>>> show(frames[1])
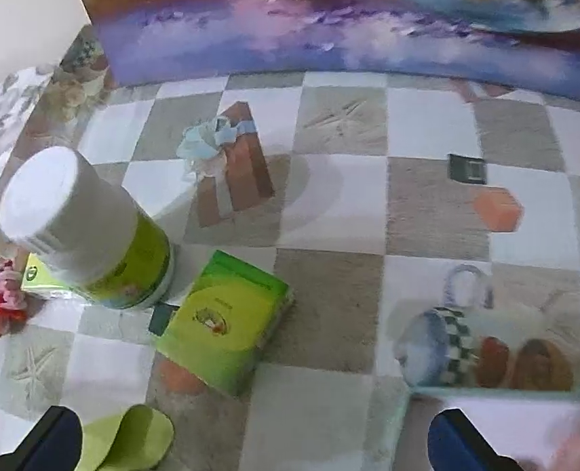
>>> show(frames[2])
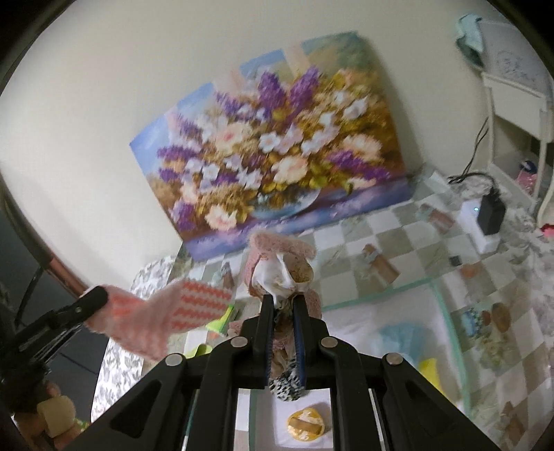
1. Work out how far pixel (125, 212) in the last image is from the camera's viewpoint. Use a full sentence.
Pixel (125, 212) in the last image appears at a camera distance of 0.600 m.
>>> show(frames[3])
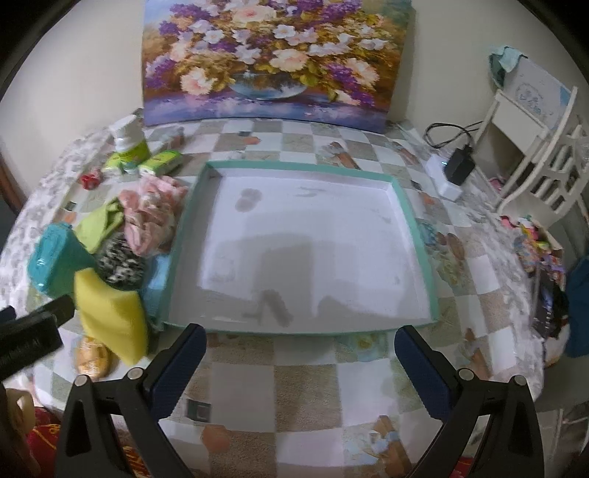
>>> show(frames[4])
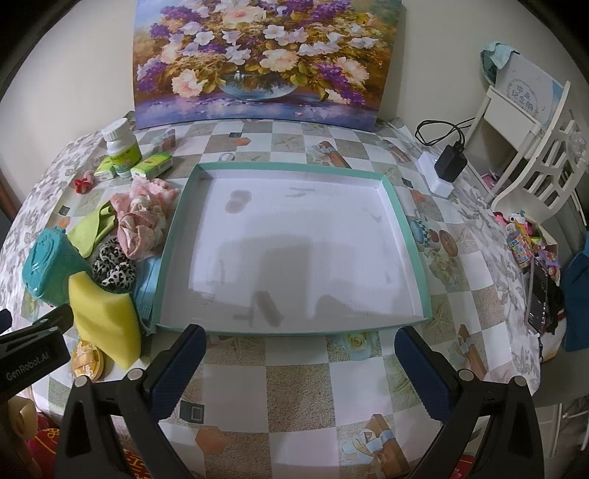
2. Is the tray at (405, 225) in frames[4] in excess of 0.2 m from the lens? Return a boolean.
True
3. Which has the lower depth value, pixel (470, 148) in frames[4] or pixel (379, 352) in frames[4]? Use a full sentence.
Between pixel (470, 148) in frames[4] and pixel (379, 352) in frames[4], the one that comes first in depth is pixel (379, 352) in frames[4].
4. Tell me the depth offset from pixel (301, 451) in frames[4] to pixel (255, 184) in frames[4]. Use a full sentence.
Taking pixel (301, 451) in frames[4] as the reference, pixel (255, 184) in frames[4] is farther away by 0.161 m.
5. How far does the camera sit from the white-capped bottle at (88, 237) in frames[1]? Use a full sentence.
From the lens, the white-capped bottle at (88, 237) in frames[1] is about 0.173 m away.
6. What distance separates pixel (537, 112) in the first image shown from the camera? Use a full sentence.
The camera depth at pixel (537, 112) in the first image shown is 0.258 m.
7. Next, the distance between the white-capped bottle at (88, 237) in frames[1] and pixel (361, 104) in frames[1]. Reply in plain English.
Straight-line distance, the white-capped bottle at (88, 237) in frames[1] to pixel (361, 104) in frames[1]: 0.201 m.
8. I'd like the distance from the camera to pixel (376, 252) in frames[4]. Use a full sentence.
From where the picture was taken, pixel (376, 252) in frames[4] is about 0.282 m away.
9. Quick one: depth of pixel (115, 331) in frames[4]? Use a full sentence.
Pixel (115, 331) in frames[4] appears at a camera distance of 0.141 m.
